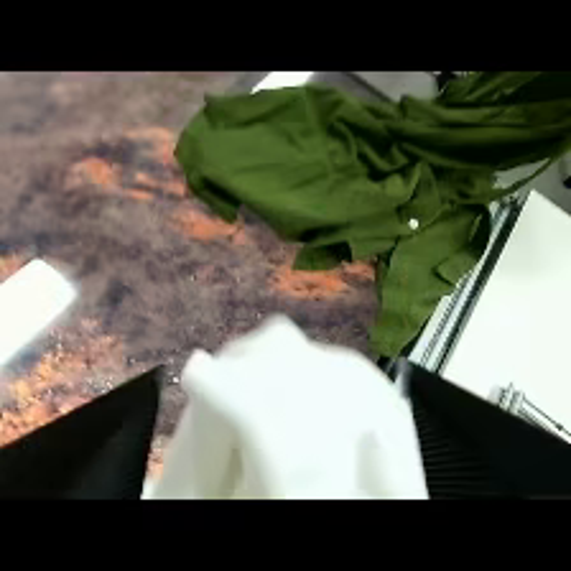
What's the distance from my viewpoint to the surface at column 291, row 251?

About 0.701 m.

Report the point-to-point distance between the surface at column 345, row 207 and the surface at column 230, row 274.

About 0.153 m.

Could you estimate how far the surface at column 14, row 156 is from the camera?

About 0.641 m.

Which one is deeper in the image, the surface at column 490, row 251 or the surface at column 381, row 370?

The surface at column 490, row 251.

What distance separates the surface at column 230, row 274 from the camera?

About 0.661 m.

